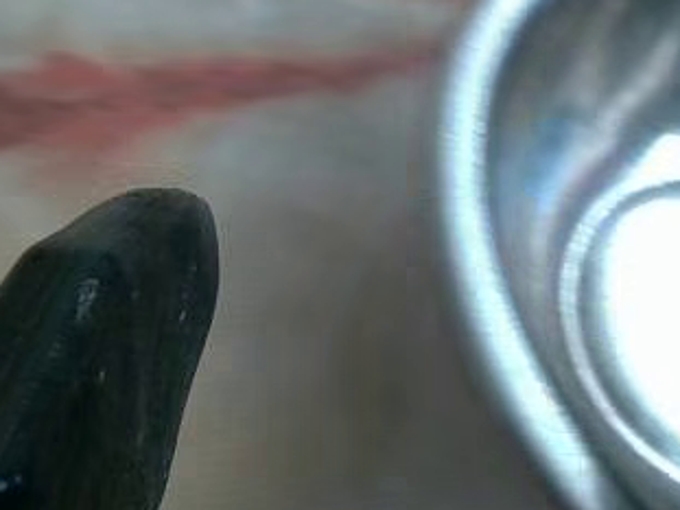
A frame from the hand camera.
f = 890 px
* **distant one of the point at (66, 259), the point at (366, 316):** The point at (366, 316).
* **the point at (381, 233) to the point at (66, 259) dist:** 8 centimeters.
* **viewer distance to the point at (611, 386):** 14 centimeters.
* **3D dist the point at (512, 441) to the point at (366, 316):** 5 centimeters.
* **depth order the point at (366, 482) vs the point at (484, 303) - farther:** The point at (366, 482).
